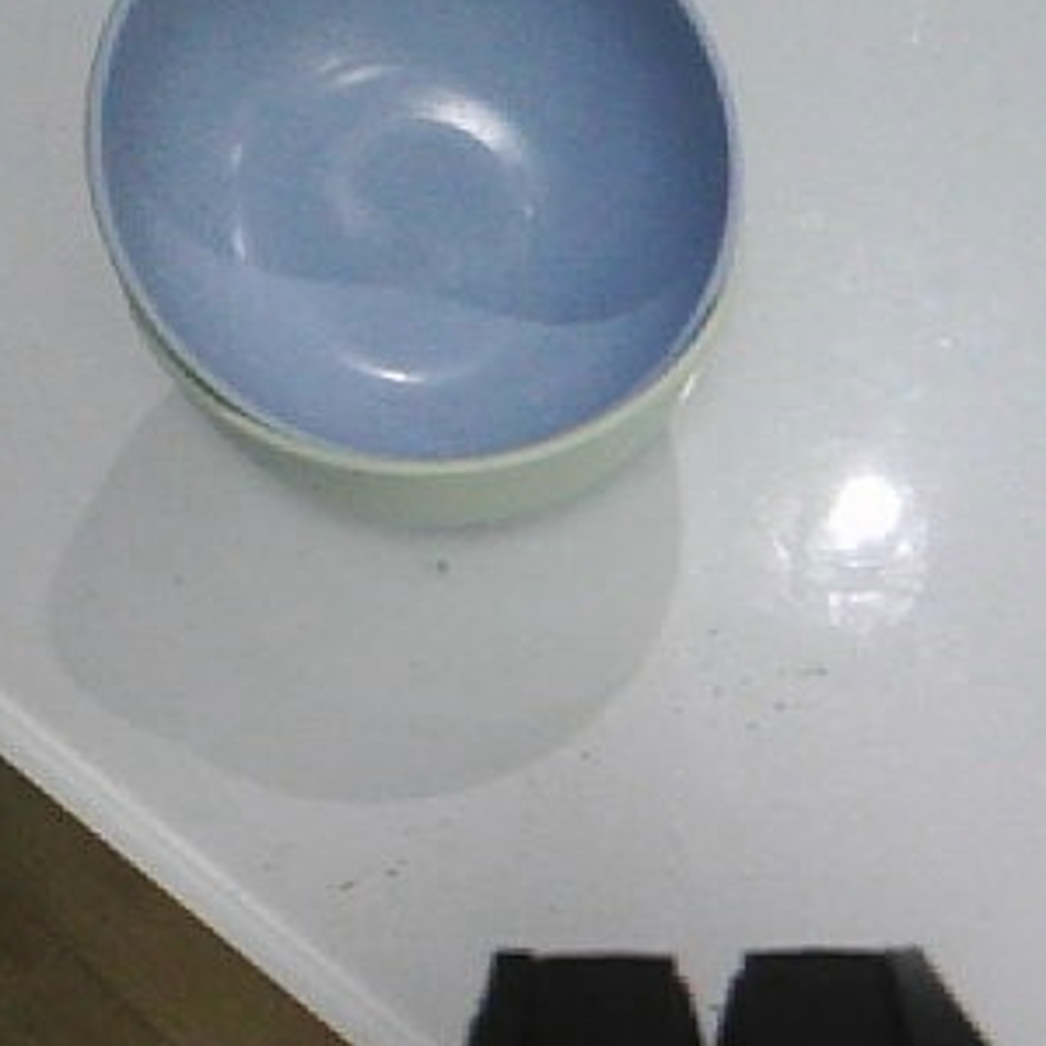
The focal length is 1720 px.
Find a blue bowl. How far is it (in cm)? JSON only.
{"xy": [414, 148], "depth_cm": 41.8}
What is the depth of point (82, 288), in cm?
43.2
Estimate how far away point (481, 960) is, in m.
0.358
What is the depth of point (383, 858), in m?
0.367
